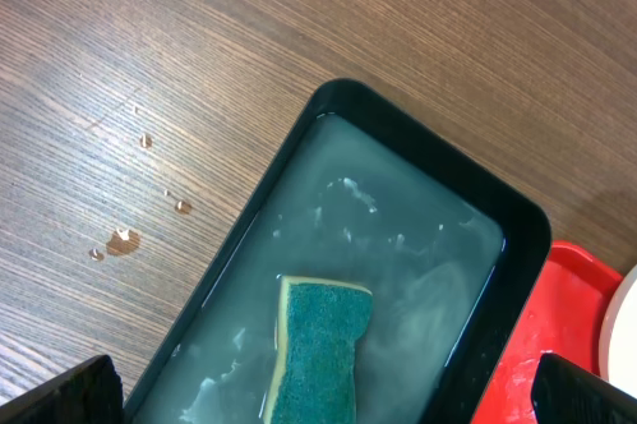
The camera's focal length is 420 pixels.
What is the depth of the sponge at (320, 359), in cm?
25.3
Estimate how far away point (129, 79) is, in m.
0.26
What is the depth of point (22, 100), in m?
0.25
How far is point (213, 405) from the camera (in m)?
0.26
